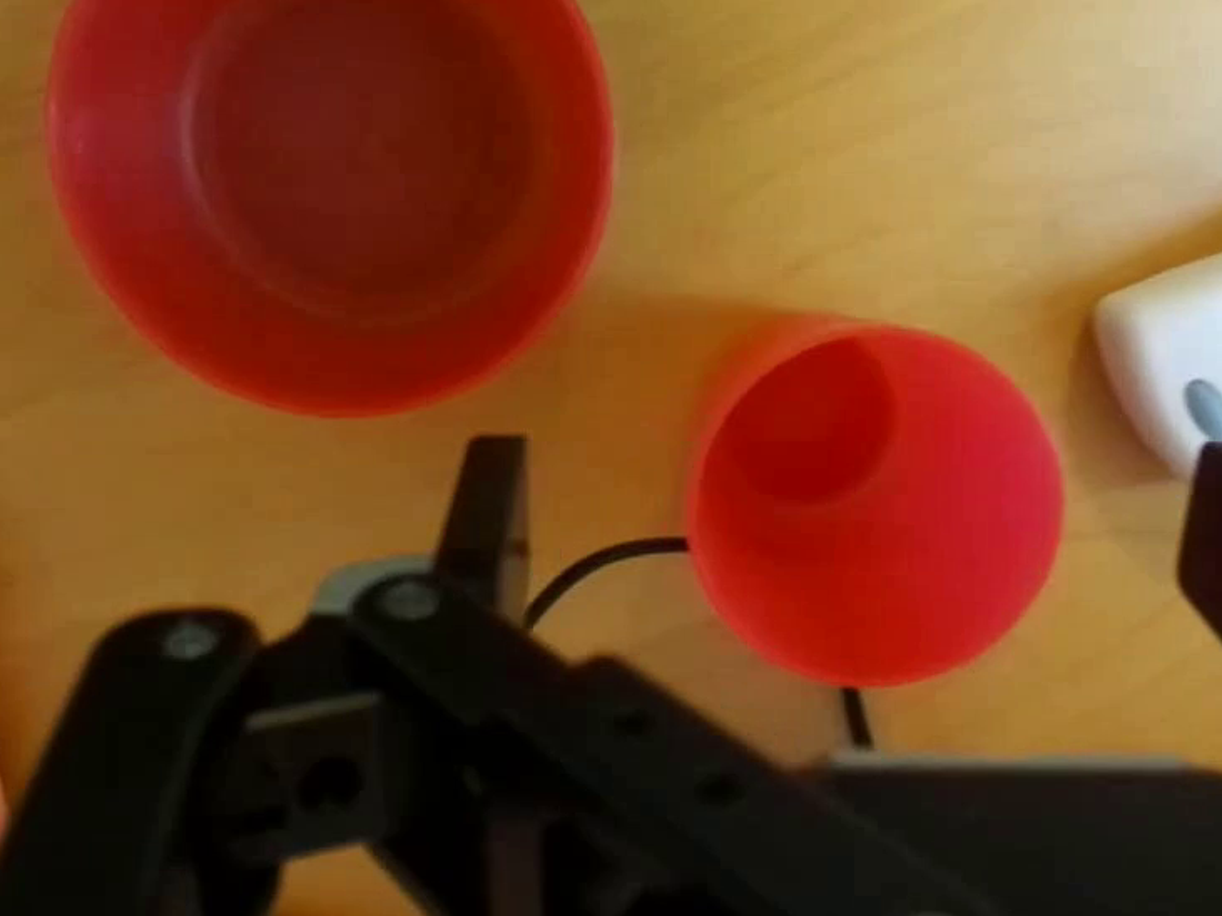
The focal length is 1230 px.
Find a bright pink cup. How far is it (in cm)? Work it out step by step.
Location: (881, 507)
Endpoints: (856, 688), (894, 325)
Size in the image = √((894 − 856)² + (688 − 325)²) = 365 px
Physical size ≈ 9.3 cm
Depth = focal length × physical size / size in the image = 1230 × 9.3 / 365 = 31.3 cm
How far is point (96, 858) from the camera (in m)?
0.083
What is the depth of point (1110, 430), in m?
0.335
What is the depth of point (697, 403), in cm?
32.9
